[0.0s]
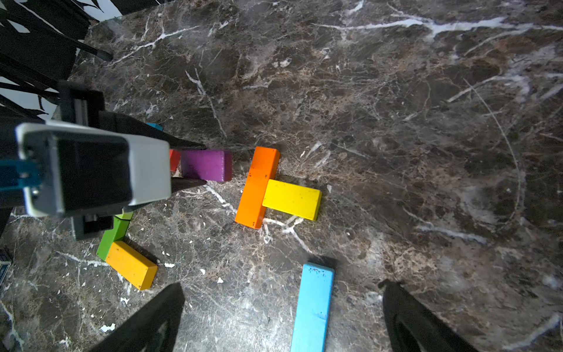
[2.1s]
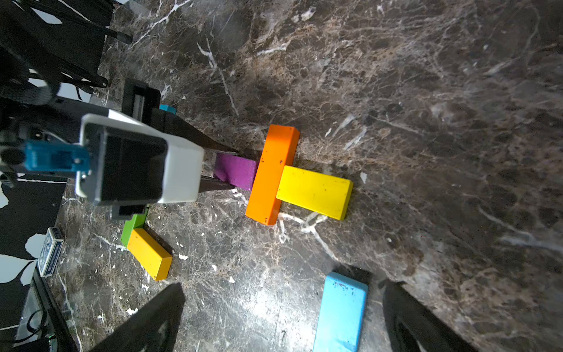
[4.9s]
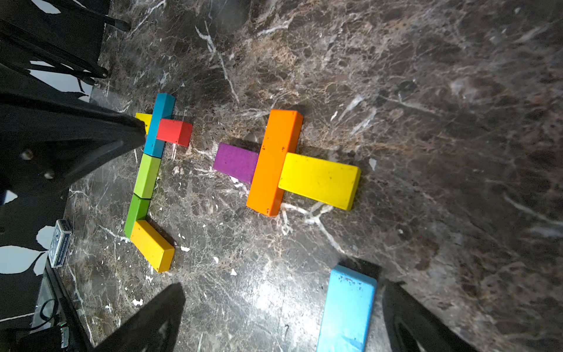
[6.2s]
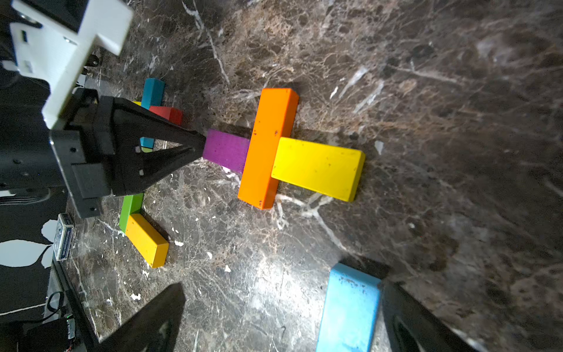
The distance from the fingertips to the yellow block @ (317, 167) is 0.073 meters.
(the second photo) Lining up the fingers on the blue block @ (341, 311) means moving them 0.043 meters right and 0.052 meters down.
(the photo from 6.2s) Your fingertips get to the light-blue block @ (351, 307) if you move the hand 0.041 meters right, 0.024 meters down and 0.010 meters forward.
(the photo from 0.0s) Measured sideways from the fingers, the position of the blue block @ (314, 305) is 0.031 meters right.
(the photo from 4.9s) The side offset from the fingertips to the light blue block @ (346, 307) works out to 0.045 meters right.
